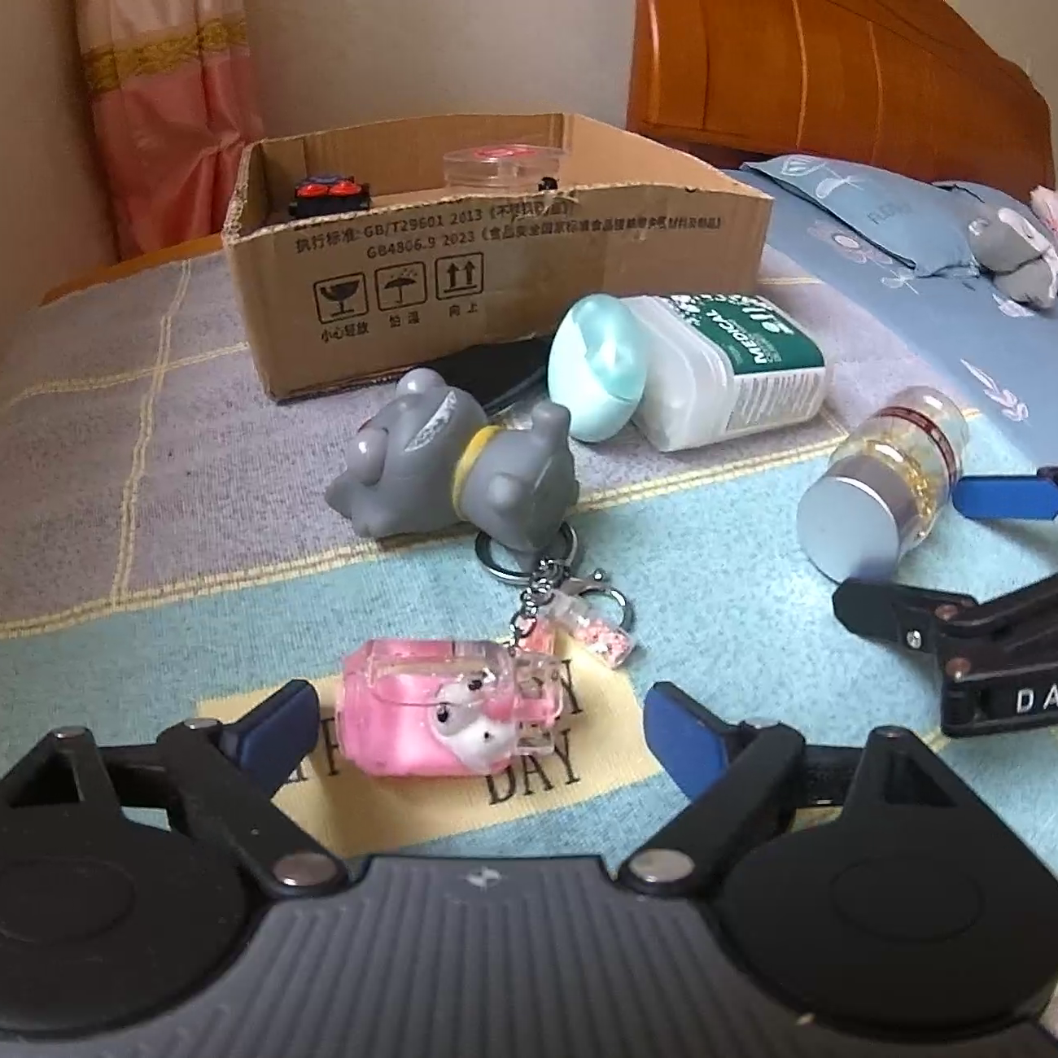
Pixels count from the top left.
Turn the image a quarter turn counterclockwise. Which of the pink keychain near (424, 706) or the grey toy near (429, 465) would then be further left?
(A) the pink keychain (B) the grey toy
B
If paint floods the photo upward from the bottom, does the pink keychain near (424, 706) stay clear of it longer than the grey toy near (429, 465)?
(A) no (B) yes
A
